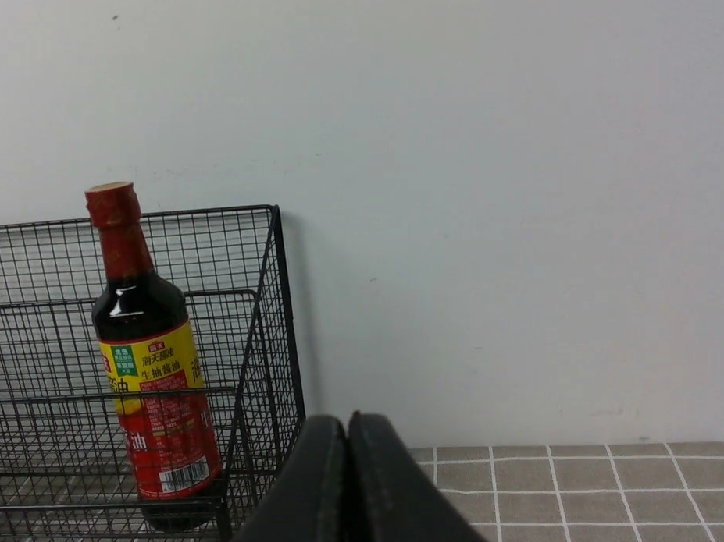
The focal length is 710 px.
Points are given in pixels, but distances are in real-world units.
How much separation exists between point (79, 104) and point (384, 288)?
0.294 metres

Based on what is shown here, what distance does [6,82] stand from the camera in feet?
1.871

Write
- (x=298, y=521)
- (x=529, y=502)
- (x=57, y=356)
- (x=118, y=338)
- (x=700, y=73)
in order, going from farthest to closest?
(x=57, y=356) > (x=529, y=502) > (x=700, y=73) > (x=118, y=338) > (x=298, y=521)

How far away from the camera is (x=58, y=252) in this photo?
619 millimetres

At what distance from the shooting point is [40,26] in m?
0.552

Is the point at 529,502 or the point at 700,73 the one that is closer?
the point at 700,73

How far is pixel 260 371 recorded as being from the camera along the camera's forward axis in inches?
23.05

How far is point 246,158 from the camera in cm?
57.6

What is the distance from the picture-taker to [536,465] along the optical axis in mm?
612

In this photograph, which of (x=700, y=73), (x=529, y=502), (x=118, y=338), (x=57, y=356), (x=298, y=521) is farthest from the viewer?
(x=57, y=356)

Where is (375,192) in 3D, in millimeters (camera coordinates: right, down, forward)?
(11, -64, 576)

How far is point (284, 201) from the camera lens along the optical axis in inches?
23.05

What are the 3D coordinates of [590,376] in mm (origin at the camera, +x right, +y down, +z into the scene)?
(194, 90, 615)

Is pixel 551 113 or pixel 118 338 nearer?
pixel 118 338

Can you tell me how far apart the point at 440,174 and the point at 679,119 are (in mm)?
177

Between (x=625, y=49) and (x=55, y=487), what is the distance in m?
0.601

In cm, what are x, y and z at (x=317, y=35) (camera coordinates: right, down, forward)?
(-3.4, -17.8, 53.8)

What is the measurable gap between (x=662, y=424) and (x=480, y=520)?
19.1 centimetres

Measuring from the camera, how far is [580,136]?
1.801 feet

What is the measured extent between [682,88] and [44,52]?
48.8 cm

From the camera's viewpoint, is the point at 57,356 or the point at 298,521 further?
the point at 57,356

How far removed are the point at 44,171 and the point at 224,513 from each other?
0.344 m

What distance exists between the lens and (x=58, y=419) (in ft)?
2.209
